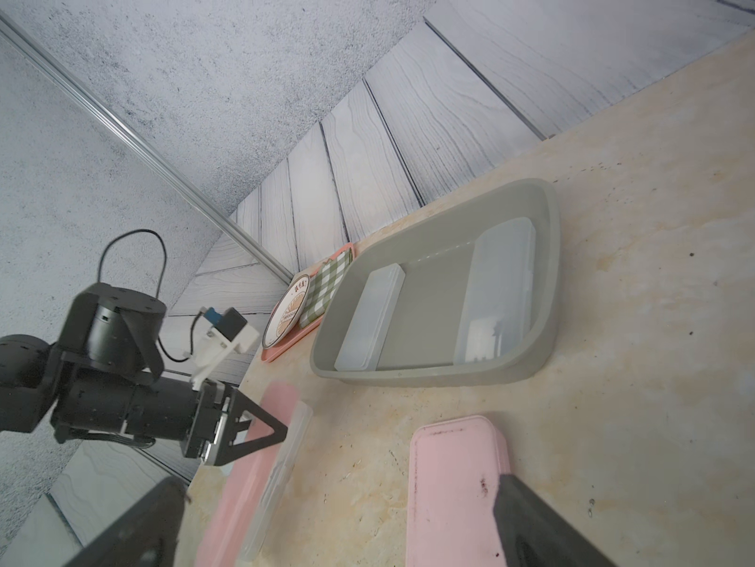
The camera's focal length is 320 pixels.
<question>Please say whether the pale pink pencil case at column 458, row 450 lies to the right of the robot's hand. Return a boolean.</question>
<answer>true</answer>
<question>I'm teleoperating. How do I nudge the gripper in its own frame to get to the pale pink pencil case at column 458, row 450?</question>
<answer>right: 0.104 m, down: 0.152 m and forward: 0.138 m</answer>
